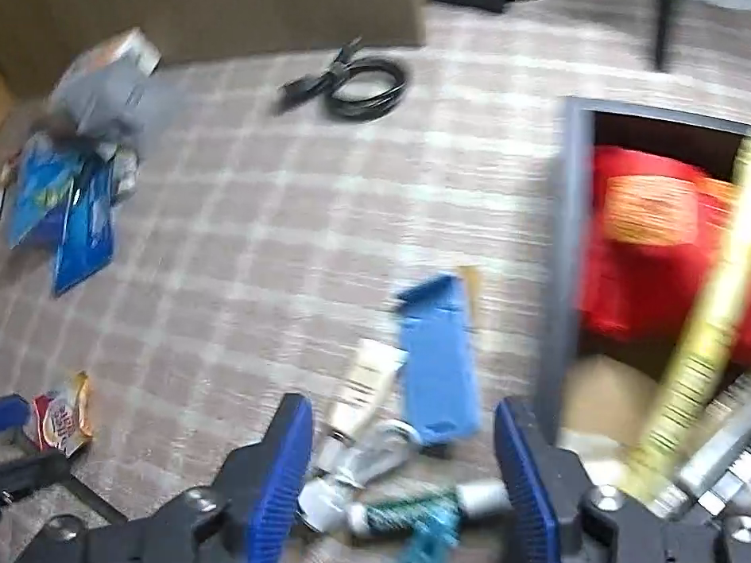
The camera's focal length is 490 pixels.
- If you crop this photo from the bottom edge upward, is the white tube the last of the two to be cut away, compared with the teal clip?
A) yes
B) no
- A)
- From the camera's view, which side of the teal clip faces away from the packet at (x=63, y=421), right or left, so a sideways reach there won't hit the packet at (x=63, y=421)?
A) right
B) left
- A)
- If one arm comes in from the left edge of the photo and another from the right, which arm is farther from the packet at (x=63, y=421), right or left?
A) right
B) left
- A)
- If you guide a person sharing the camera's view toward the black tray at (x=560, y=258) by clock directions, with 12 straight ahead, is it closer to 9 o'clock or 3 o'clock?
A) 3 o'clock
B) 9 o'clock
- A)
